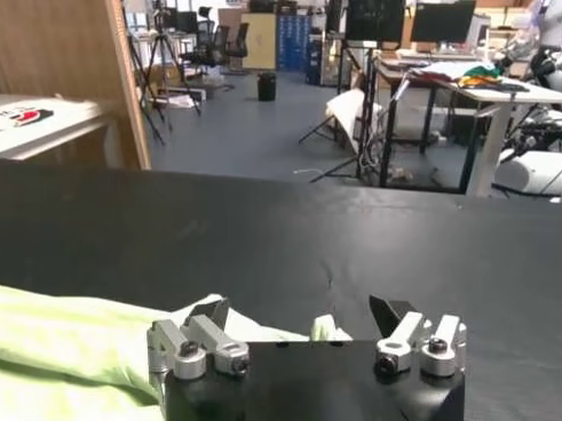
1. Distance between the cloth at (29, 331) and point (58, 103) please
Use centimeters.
101.0 centimetres
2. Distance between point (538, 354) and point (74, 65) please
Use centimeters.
163.5 centimetres
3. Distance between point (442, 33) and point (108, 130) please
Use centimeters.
325.8 centimetres
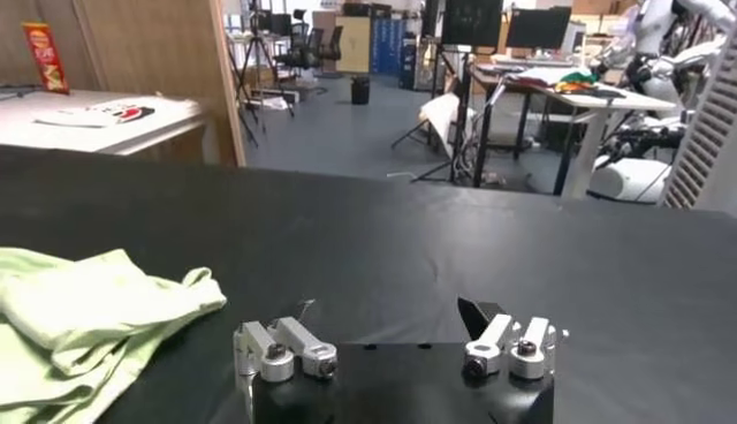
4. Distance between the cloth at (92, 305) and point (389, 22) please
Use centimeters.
723.0 centimetres
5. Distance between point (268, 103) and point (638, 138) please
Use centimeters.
419.9 centimetres
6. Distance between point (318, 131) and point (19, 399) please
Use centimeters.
377.4 centimetres
